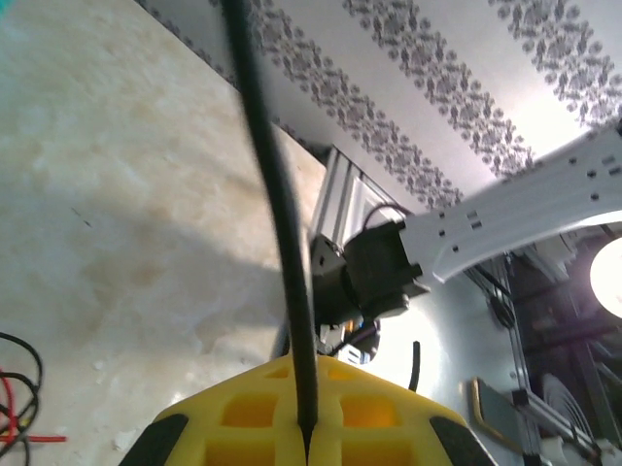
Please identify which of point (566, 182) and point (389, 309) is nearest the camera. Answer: point (566, 182)
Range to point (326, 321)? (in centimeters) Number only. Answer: 43.6
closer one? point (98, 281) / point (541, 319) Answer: point (98, 281)
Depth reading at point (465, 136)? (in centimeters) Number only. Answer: 62.2
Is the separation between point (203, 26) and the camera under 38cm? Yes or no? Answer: no
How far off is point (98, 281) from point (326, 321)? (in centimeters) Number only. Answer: 23.7
